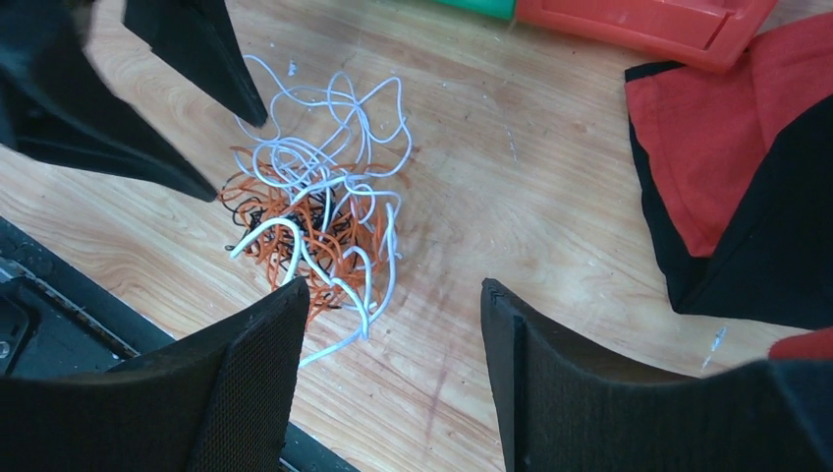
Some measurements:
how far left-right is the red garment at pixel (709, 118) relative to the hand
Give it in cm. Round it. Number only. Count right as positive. 17
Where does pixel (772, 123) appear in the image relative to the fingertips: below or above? Above
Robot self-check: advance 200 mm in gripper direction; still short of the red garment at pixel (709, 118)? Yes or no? No
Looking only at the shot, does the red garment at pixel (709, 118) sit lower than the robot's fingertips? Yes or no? No
